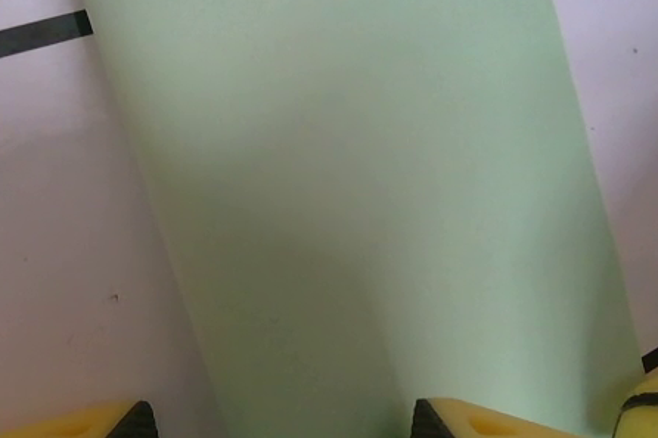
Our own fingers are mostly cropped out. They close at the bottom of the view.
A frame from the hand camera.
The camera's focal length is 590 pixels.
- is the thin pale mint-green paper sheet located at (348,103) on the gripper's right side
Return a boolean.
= True
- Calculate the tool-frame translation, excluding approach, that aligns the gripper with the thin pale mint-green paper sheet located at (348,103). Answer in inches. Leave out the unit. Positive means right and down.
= [0.5, -1.7]
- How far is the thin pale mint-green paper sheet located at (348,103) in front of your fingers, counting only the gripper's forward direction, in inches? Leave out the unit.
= 1.4
